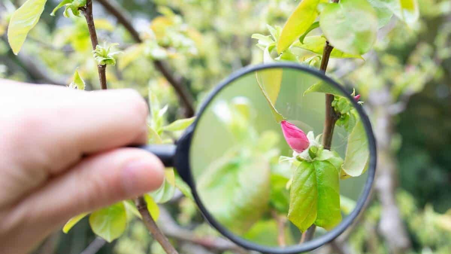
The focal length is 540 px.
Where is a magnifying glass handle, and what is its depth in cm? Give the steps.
Pixel: (162, 152)
Opposite edges: (137, 146), (173, 157)
Size in pixels = √((173 - 137)² + (157 - 146)²) = 38 px
Physical size ≈ 1.6 cm
Distance from the camera = focal length × physical size / size in pixels = 540 × 1.6 / 38 = 22.7 cm
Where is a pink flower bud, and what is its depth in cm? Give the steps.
Pixel: (294, 137)
Opposite edges: (282, 121), (304, 149)
Size in pixels = √((304 - 282)² + (149 - 121)²) = 36 px
Physical size ≈ 1.8 cm
Distance from the camera = focal length × physical size / size in pixels = 540 × 1.8 / 36 = 27.0 cm
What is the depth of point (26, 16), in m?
0.255
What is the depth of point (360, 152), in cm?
25.5
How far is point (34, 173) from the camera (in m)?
0.204
